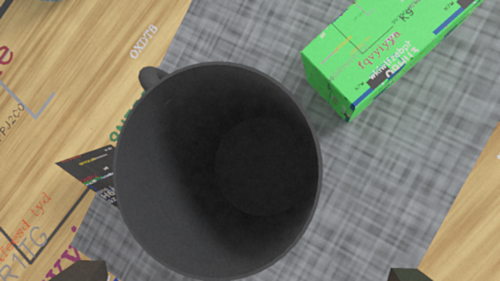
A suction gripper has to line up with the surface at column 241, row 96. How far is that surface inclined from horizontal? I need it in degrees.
86°

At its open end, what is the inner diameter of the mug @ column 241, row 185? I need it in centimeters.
9.2 centimetres

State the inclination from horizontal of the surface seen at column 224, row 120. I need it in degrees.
82°

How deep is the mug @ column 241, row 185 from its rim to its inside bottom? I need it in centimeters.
11.9 centimetres

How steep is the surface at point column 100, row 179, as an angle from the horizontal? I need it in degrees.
70°

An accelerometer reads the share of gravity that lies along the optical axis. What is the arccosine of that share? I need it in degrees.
13°

